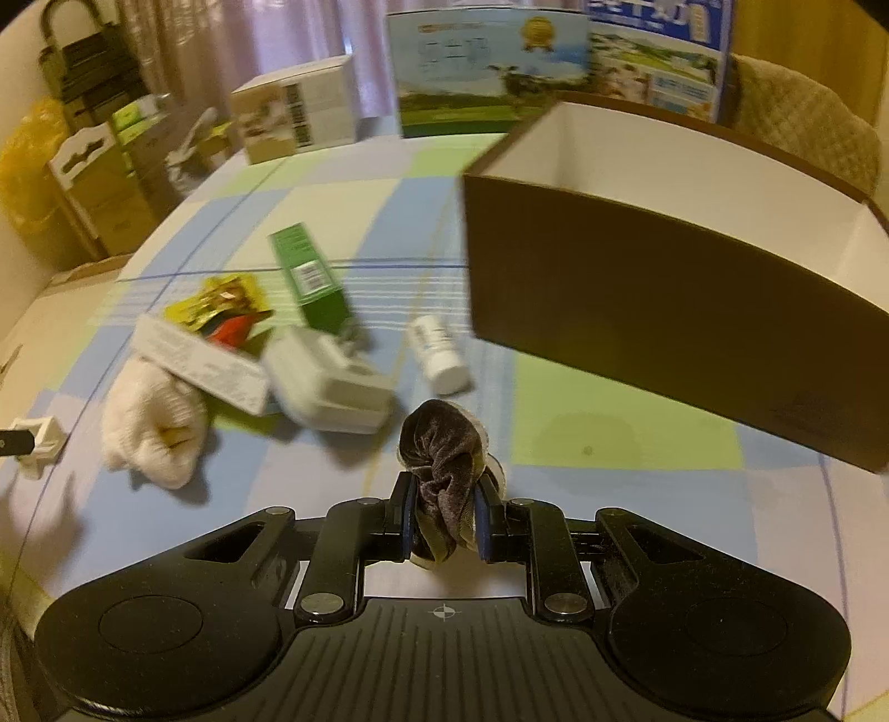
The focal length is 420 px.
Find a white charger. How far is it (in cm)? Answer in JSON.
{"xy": [328, 384], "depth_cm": 19.4}
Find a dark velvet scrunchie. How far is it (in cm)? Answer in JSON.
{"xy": [442, 453], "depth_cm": 12.9}
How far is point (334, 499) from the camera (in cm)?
21.5
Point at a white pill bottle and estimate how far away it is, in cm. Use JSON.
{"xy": [439, 356], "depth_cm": 24.0}
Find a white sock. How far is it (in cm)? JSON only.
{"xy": [153, 425], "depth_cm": 19.7}
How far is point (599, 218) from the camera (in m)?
0.173
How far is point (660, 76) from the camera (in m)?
0.405
